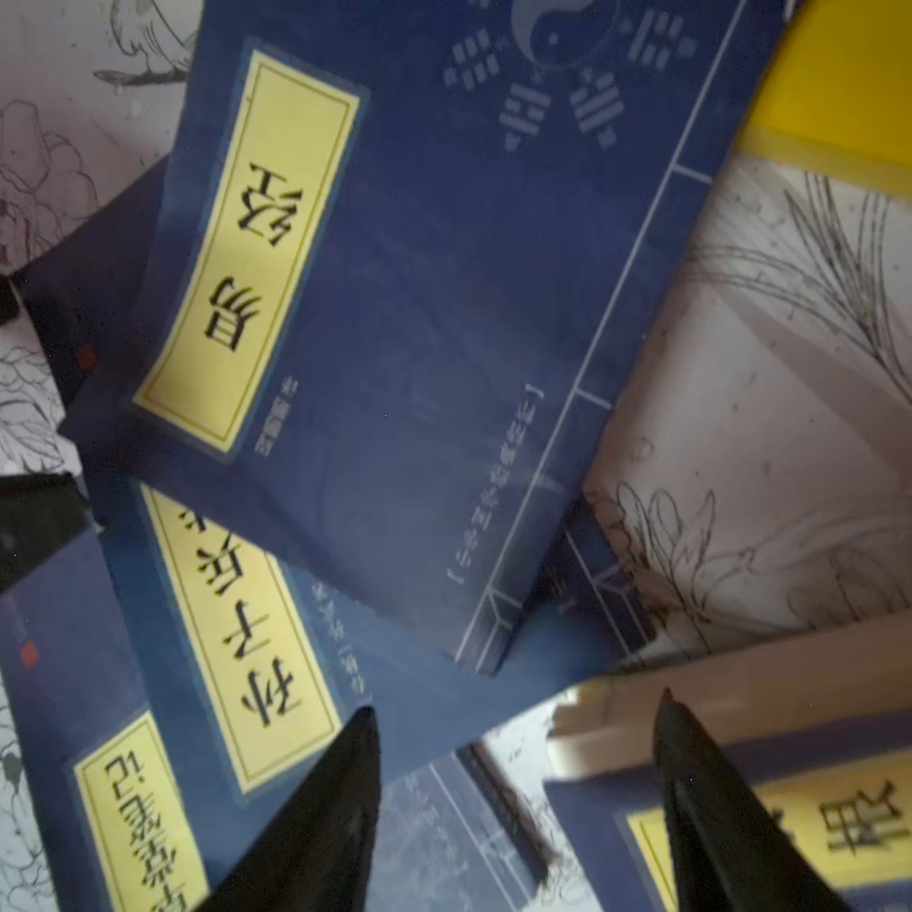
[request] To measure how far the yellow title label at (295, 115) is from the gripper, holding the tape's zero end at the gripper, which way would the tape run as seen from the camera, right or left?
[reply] left
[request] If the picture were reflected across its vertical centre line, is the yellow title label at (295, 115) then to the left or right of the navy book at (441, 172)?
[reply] right
